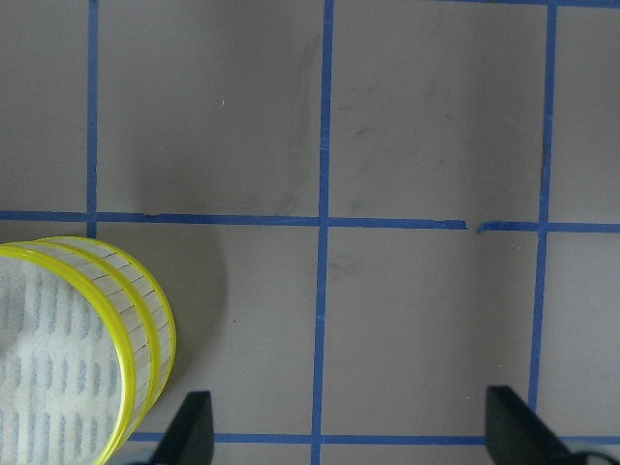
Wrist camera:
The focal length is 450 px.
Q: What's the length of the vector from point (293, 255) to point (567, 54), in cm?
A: ~36.0 cm.
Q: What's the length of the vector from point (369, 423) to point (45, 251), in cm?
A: ~36.4 cm.
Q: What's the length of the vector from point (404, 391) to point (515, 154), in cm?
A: ~28.3 cm.
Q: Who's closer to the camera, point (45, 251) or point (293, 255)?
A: Point (45, 251).
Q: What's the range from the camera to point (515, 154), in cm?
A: ~47.7 cm.
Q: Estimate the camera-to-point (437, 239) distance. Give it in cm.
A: ~48.0 cm.
